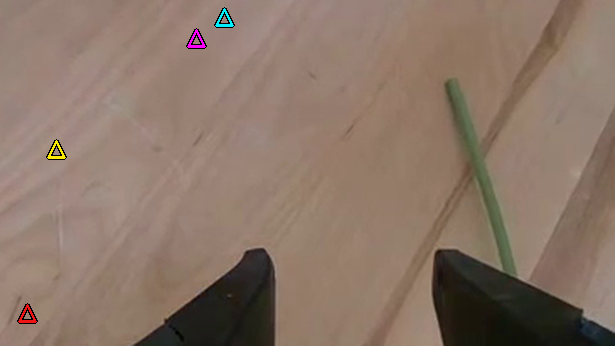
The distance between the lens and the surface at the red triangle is 6.6 in.
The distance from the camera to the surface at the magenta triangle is 7.7 in.
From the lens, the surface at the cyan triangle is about 7.9 in away.
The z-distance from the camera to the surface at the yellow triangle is 7.0 in.
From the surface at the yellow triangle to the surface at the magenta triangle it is 2.4 in.
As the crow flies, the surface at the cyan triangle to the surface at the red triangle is 4.7 in.
